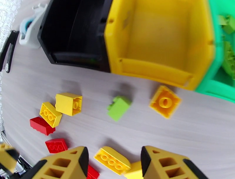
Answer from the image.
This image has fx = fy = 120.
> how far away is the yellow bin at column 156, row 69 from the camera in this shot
It's roughly 144 millimeters from the lens.
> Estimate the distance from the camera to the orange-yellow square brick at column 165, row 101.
150 millimeters, roughly.
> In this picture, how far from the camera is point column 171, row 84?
150 millimeters or so.
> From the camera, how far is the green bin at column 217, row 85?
Its depth is about 119 millimeters.
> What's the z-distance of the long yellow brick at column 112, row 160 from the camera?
Its depth is about 192 millimeters.
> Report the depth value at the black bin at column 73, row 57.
Maybe 173 millimeters.
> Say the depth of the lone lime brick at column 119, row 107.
Roughly 173 millimeters from the viewpoint.
